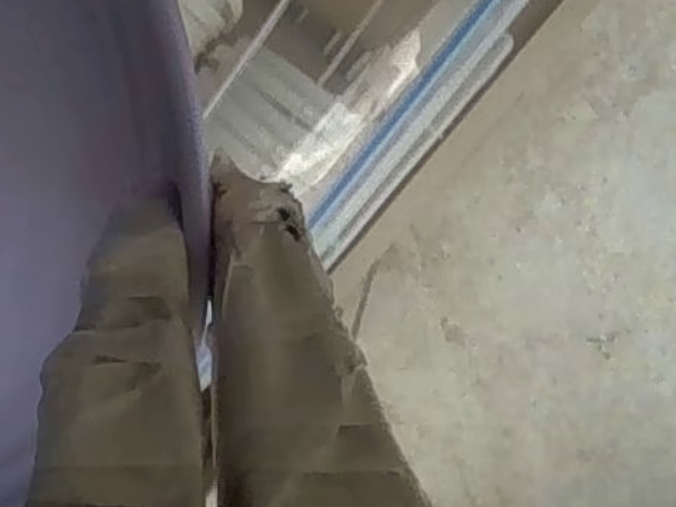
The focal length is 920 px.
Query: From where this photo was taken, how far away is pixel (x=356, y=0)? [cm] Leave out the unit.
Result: 36.6
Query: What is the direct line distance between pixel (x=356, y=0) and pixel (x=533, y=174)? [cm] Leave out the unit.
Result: 32.1
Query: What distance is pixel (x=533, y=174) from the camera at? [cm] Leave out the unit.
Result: 66.1
